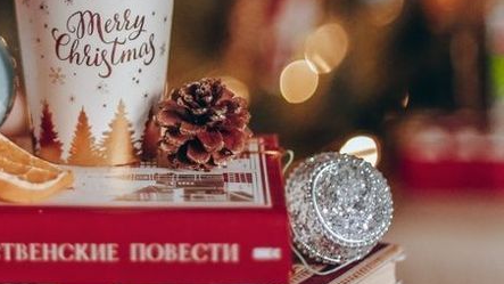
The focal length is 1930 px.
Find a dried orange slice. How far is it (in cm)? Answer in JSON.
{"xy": [7, 167], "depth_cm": 78.3}
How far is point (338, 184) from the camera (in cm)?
82.7
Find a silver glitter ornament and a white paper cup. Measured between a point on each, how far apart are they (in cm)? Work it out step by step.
Silver glitter ornament: at (337, 208), depth ≈ 82.2 cm
White paper cup: at (92, 41), depth ≈ 81.5 cm
Gap across the image ≈ 12.6 cm
Depth gap = 82.2 − 81.5 = 0.7 cm
Total distance = √(gap across the image² + depth gap²) = √(12.6² + 0.7²) = 12.6 cm
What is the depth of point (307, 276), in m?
0.820
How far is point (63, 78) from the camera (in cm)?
82.1
